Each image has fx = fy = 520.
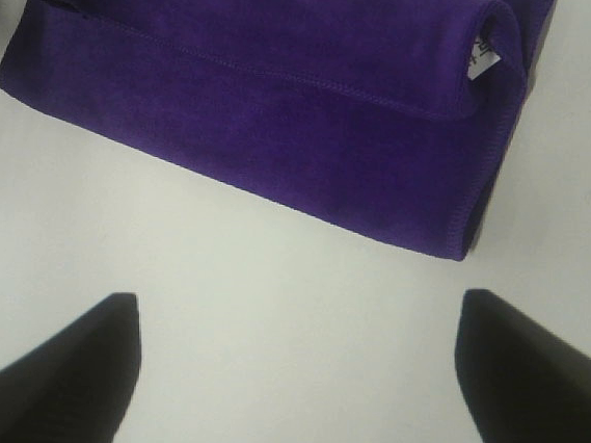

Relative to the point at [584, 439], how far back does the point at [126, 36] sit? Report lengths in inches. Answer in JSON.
{"value_in": 10.2}

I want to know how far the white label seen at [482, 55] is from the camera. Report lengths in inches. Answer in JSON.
{"value_in": 9.2}

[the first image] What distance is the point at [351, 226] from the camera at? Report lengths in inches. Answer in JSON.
{"value_in": 11.2}

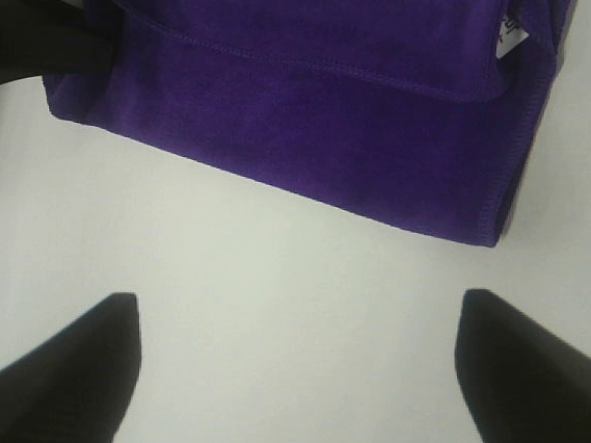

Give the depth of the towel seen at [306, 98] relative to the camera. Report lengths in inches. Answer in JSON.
{"value_in": 11.1}

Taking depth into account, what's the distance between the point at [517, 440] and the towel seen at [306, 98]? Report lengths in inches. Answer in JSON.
{"value_in": 8.6}

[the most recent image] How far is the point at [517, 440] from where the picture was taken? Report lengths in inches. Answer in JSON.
{"value_in": 3.8}

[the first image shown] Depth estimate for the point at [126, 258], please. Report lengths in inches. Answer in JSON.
{"value_in": 14.8}

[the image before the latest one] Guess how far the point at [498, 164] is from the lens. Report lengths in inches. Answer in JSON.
{"value_in": 10.0}

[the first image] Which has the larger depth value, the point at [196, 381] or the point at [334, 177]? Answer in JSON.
{"value": "point at [196, 381]"}

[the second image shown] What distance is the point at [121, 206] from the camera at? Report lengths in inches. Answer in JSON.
{"value_in": 14.7}

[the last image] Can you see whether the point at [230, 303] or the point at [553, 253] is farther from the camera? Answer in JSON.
{"value": "point at [230, 303]"}

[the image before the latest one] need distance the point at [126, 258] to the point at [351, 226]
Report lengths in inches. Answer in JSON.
{"value_in": 7.0}

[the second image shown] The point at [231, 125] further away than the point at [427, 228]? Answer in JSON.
{"value": true}

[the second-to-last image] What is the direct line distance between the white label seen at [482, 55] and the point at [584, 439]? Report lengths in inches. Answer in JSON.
{"value_in": 7.7}

